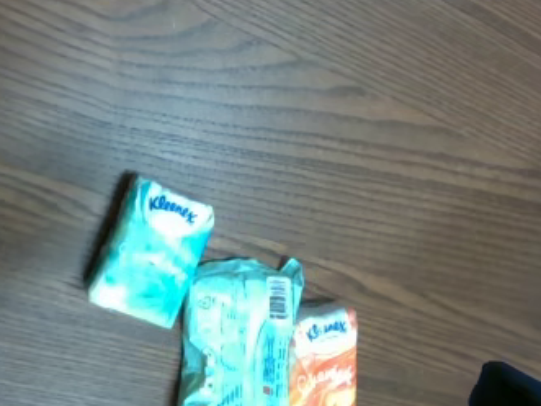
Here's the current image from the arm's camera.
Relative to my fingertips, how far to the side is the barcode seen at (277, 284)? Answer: right: 3.8 cm
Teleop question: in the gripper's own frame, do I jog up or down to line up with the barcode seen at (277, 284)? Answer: down
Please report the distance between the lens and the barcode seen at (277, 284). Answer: 33.0 cm
